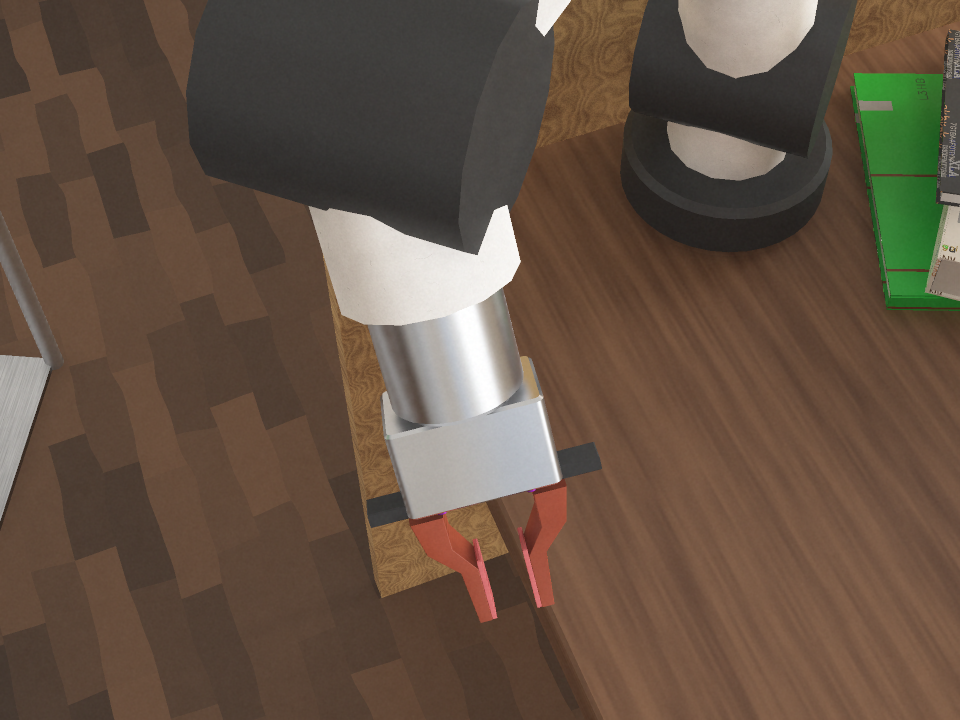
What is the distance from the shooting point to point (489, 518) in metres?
1.30

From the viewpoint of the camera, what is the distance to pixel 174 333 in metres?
1.52

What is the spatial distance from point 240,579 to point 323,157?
3.127 feet

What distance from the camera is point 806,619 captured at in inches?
26.41

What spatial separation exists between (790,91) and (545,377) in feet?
0.61

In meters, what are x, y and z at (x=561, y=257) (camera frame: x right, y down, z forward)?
(0.044, -0.055, 0.796)

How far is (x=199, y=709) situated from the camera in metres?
1.28

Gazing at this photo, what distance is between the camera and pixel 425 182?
447 mm

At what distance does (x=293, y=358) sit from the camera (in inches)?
59.02

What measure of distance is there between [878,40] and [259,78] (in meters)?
0.64

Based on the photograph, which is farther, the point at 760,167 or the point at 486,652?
the point at 486,652

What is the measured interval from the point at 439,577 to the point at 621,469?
0.66m

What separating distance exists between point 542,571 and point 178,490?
0.90 meters

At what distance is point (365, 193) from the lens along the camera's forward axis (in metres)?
0.46

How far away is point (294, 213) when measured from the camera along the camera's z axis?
5.290ft

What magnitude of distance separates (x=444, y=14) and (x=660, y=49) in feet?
0.97

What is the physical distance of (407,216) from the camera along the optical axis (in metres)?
0.46

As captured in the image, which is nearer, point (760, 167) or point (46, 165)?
point (760, 167)

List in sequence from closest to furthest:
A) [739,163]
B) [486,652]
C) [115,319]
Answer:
1. [739,163]
2. [486,652]
3. [115,319]

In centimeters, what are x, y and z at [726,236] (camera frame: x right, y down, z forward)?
(13.1, -6.6, 78.1)

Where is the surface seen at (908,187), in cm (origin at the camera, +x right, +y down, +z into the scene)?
(23.5, -9.5, 80.6)

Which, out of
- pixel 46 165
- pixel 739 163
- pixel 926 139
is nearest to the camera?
pixel 739 163

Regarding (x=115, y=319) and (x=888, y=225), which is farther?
(x=115, y=319)
